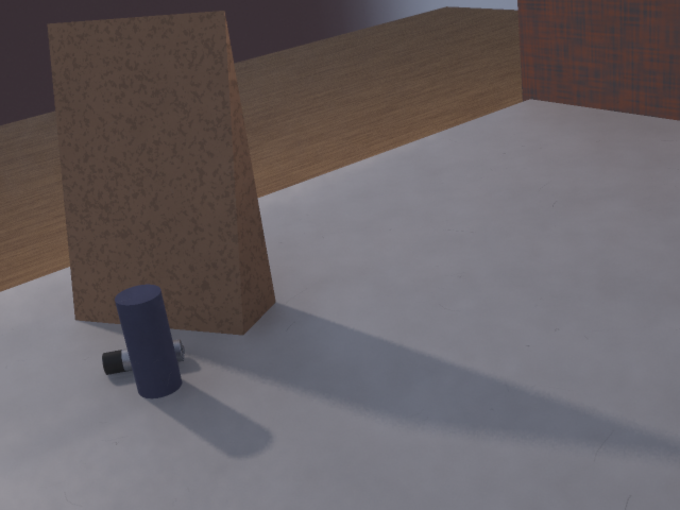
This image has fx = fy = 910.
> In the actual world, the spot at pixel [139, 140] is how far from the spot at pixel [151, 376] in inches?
Approximately 6.6 inches
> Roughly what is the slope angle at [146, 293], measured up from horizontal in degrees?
Approximately 0 degrees
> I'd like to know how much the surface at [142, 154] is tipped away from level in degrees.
Approximately 77 degrees
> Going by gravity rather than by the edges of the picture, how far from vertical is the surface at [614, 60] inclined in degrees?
Approximately 0 degrees
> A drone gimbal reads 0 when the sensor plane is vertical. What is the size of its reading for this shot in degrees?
Approximately 23 degrees
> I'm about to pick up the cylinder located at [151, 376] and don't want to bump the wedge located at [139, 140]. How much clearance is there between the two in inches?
Approximately 2.2 inches
